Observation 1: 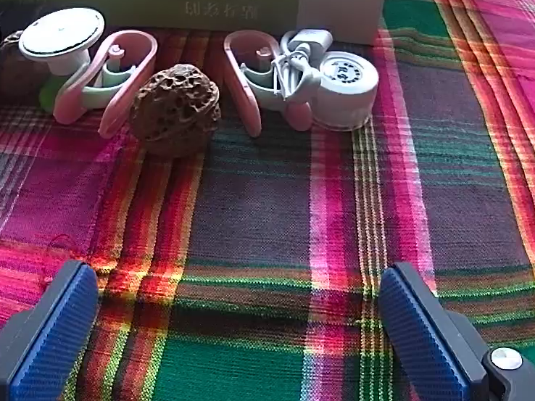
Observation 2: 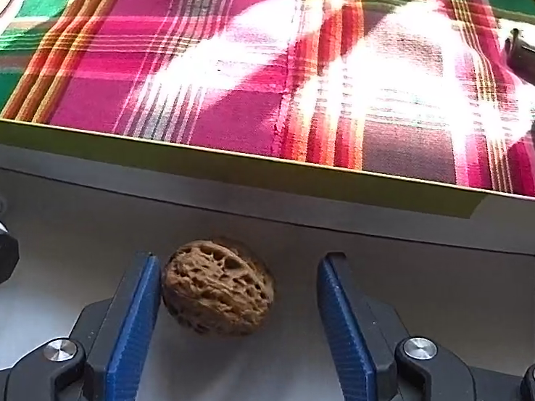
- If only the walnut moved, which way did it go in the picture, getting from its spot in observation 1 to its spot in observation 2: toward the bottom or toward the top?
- Toward the bottom
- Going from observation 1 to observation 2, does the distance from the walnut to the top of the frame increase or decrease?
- Increase
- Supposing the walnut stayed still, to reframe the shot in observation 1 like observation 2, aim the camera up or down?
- Up
